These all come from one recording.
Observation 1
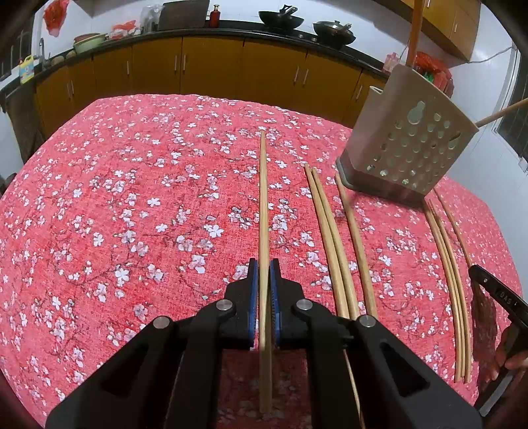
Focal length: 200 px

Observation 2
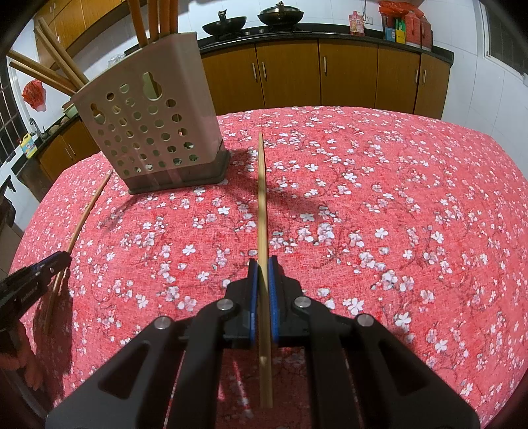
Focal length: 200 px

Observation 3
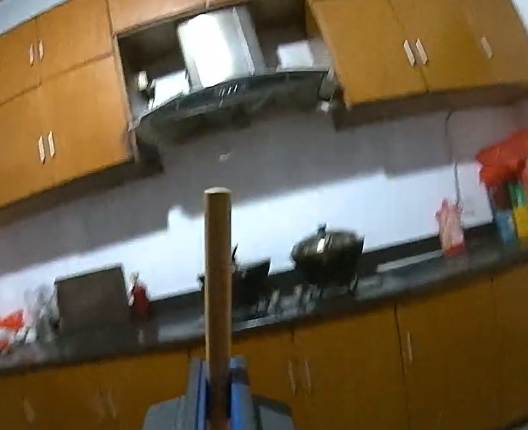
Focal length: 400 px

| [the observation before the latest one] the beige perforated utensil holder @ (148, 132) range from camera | 14.9 cm |
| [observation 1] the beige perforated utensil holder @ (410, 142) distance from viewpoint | 15.2 cm |
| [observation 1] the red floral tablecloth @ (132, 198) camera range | 14.3 cm |
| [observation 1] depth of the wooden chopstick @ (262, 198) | 16.6 cm |
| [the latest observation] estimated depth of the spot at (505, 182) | 178.1 cm |
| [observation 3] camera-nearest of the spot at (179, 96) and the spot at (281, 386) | the spot at (281, 386) |
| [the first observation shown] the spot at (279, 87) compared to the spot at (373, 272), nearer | the spot at (373, 272) |
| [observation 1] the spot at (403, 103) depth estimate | 12.3 cm |
